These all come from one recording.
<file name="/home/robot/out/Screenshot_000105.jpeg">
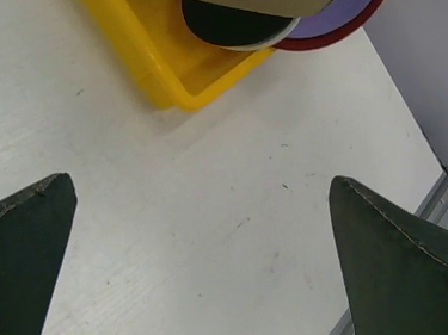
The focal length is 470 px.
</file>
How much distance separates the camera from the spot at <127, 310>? 15.2 inches
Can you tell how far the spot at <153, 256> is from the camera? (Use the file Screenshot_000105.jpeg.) 16.0 inches
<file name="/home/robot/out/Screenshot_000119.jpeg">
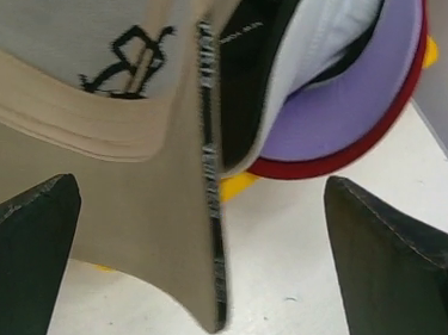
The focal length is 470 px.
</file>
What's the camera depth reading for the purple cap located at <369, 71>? 11.7 inches
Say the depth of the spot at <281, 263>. 15.3 inches
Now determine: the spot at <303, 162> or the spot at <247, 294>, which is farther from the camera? the spot at <247, 294>
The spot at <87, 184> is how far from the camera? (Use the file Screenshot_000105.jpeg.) 15.2 inches
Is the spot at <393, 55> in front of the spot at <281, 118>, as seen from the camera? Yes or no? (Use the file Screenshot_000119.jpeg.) yes
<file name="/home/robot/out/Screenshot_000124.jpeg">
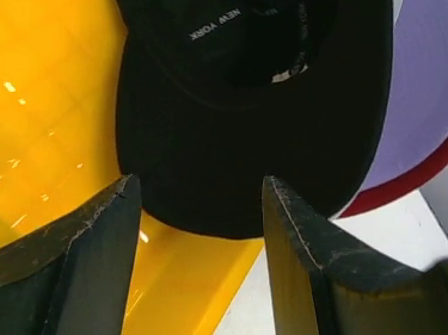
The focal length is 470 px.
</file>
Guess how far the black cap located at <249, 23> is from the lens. 12.2 inches
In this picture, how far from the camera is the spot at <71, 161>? 10.5 inches
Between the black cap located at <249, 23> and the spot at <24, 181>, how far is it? 6.8 inches
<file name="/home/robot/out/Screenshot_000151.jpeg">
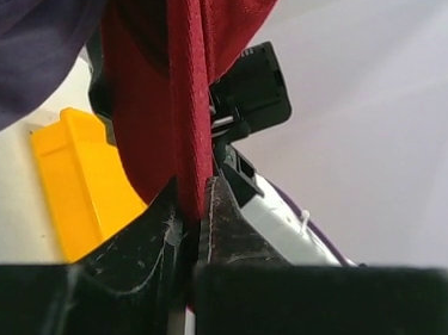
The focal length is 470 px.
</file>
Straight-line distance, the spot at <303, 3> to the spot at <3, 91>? 36.6 inches
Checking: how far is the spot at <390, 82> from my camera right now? 39.0 inches
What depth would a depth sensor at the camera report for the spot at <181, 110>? 4.6 inches
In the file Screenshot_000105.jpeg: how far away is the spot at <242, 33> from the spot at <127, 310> 10.0 inches
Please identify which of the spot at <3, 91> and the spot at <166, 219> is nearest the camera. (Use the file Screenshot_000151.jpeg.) the spot at <166, 219>
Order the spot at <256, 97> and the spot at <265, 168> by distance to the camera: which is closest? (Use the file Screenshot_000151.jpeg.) the spot at <256, 97>
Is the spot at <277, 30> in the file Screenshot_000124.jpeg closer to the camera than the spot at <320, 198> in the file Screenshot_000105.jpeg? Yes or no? yes
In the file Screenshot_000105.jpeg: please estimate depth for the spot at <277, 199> 19.6 inches
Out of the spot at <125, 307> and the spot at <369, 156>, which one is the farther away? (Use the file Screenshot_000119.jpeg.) the spot at <369, 156>
